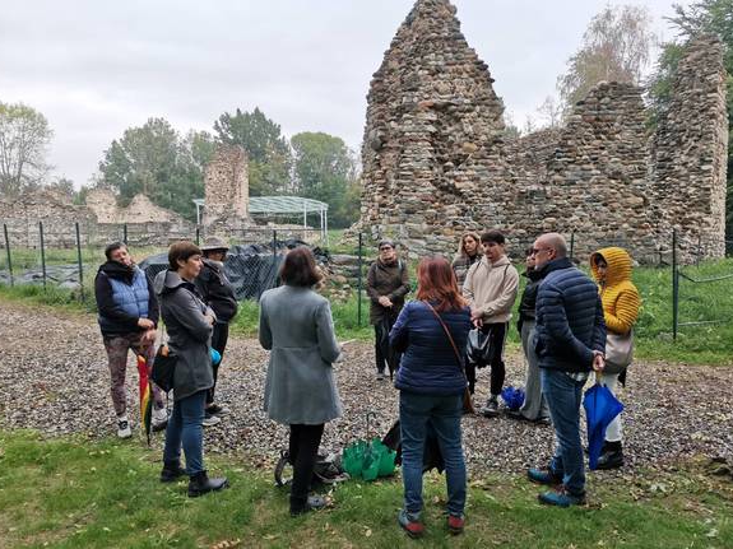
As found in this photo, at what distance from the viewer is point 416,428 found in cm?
349

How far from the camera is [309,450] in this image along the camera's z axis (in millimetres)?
3713

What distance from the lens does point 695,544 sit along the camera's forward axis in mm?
3403

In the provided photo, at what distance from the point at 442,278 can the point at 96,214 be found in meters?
36.8

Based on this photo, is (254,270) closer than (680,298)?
No

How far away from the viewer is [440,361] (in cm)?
340

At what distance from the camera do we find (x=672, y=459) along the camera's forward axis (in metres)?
4.76

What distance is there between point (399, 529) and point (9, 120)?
173ft

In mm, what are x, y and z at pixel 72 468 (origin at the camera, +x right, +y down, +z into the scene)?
(-2589, 1704, 4781)

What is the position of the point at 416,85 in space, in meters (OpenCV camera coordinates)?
(1.11, -4.22, 12.04)

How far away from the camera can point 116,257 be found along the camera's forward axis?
16.6 feet

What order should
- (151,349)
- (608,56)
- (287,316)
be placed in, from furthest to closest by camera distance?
1. (608,56)
2. (151,349)
3. (287,316)

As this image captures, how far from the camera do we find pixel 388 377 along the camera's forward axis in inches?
286

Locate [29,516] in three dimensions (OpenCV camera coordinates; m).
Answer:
(-2.48, 1.79, 4.01)

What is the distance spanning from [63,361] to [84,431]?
11.2ft

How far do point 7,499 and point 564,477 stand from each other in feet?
14.0

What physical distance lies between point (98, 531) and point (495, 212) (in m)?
10.4

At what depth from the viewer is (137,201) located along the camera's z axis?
130 ft

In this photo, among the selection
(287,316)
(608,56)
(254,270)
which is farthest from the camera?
(608,56)

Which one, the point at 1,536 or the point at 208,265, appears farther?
the point at 208,265

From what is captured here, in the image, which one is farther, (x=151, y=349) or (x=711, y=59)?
(x=711, y=59)

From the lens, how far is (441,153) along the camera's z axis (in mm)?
12221

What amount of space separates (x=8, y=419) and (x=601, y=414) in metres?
6.11
